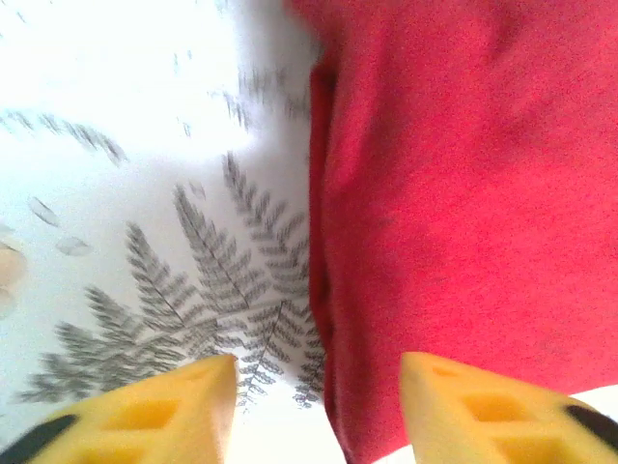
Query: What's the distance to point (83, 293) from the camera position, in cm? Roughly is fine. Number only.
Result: 11
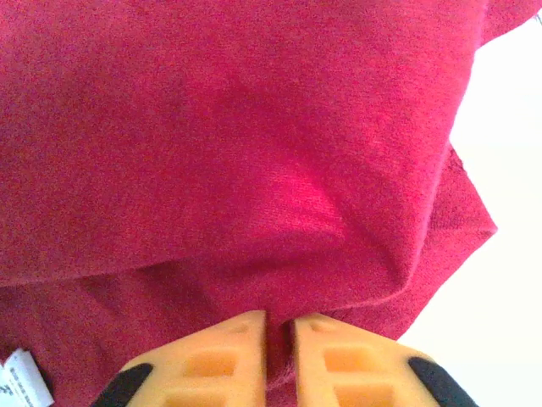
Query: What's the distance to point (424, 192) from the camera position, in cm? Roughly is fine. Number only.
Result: 8
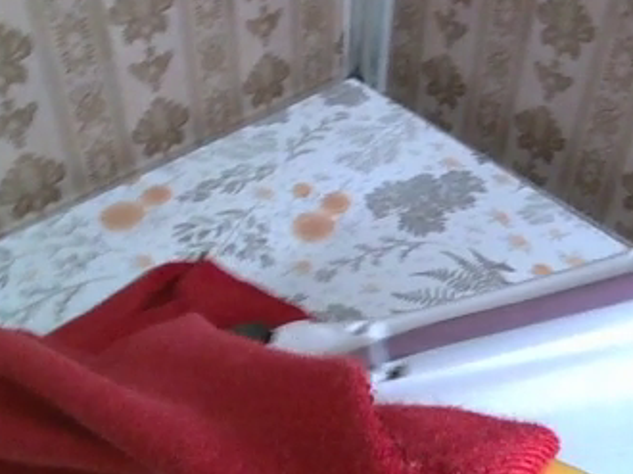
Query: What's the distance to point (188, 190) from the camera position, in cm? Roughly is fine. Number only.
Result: 76
